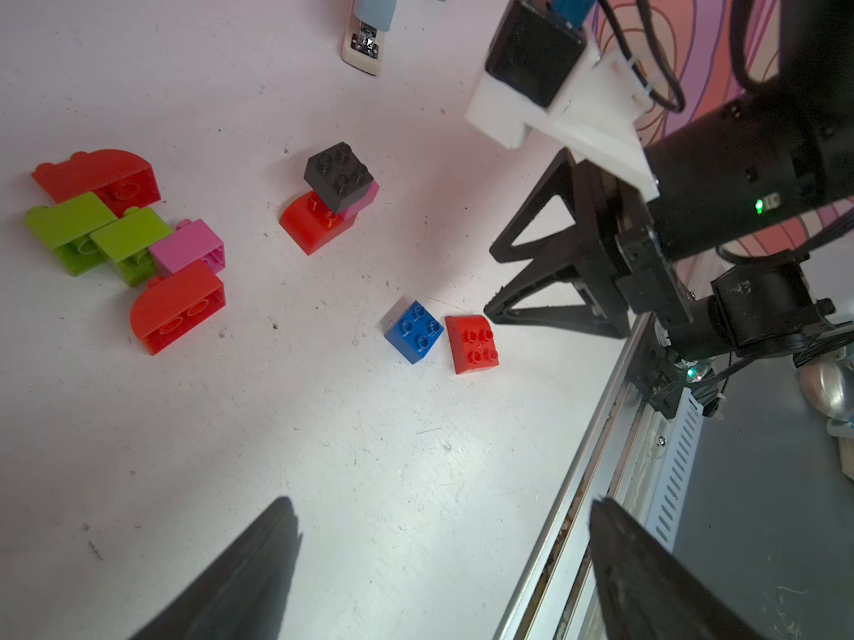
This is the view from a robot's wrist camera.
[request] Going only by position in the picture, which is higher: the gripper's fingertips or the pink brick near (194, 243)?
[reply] the pink brick near (194, 243)
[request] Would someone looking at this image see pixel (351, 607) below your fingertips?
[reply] yes
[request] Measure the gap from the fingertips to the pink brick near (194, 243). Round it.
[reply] approx 8 inches
